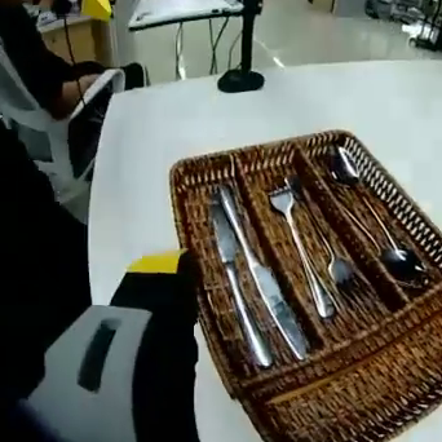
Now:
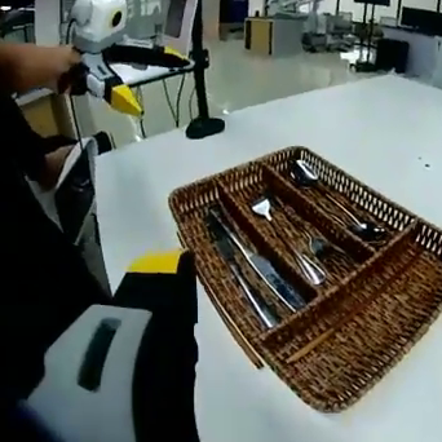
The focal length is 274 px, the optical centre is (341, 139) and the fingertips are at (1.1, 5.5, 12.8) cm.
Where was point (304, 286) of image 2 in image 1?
[307, 321]
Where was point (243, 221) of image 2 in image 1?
[255, 217]
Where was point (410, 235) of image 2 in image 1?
out of view
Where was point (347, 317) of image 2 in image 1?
[350, 366]
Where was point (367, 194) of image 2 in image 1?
[414, 215]
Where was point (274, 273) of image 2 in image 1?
[279, 295]
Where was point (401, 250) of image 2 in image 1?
[435, 295]
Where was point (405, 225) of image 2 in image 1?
out of view
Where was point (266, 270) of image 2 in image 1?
[270, 289]
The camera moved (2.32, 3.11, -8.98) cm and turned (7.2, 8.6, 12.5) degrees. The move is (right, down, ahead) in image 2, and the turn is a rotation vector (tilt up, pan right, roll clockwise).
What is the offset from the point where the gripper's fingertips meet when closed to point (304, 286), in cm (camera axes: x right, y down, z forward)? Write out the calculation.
Same point in image 1: (307, 321)
Lens distortion: too large to triangulate
Estimated depth ≈ 25.5 cm
Right of the camera ≈ -3.9 cm
Down from the camera ≈ 15.4 cm
Offset = (right, down, depth) - fingertips = (-3.9, 15.4, 25.5) - (1.1, 5.5, 12.8) = (-5.0, 9.9, 12.7) cm
Between the fingers? no
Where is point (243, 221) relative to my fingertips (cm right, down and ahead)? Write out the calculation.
Same point in image 1: (255, 217)
Lens distortion: large, but it has little effect on this depth
Without the rotation = (255, 217) rotated by (-7.2, -8.6, -12.5) degrees = (227, 285)
Shift in y = 285 - 221 = 64 px
Pixels from centre = 285 - 139 = 146 px
Depth = (focal length * move down - pixels from centre * move ahead) / shift = (274 * 3.11 - 146 * (-8.98)) / 64 = (852.14 - (-1311.08)) / 64 = 2163.22 / 64 = 33.8 cm
Right of the camera ≈ -13.1 cm
Down from the camera ≈ 11.0 cm
Offset = (right, down, depth) - fingertips = (-13.1, 11.0, 33.8) - (1.1, 5.5, 12.8) = (-14.2, 5.5, 21.0) cm
Between the fingers? no
